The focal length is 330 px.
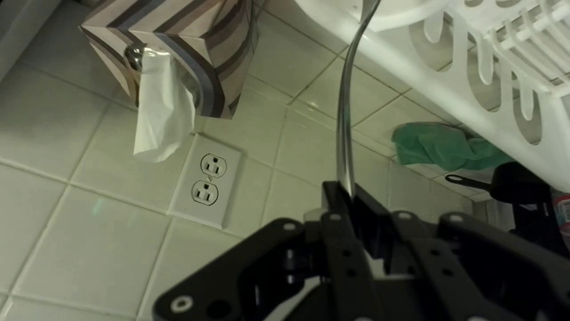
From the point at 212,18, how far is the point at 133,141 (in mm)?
199

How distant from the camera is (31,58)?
1.208ft

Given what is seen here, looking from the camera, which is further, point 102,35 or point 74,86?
point 74,86

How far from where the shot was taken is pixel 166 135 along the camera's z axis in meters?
0.287

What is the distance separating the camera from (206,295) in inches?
3.41

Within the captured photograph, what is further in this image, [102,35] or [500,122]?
[500,122]

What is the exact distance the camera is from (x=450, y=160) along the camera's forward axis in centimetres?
53.5

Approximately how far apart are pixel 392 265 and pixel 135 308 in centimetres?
32.9

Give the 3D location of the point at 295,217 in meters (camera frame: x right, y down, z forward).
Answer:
(0.012, 0.079, 0.473)

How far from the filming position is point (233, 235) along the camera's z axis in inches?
16.38

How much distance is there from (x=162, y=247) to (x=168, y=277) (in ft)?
0.115

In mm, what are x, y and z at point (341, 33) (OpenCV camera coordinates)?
(41, -99, 251)

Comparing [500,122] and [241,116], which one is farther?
[241,116]

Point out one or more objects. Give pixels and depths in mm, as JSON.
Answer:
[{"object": "metal fork", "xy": [344, 112], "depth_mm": 163}, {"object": "green cloth", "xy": [445, 147], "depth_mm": 519}, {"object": "dark pan", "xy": [518, 183], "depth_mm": 506}]

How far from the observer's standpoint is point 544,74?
1.179 ft

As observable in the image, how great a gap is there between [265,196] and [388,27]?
27.9cm

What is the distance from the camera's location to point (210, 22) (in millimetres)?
268

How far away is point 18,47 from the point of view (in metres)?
0.327
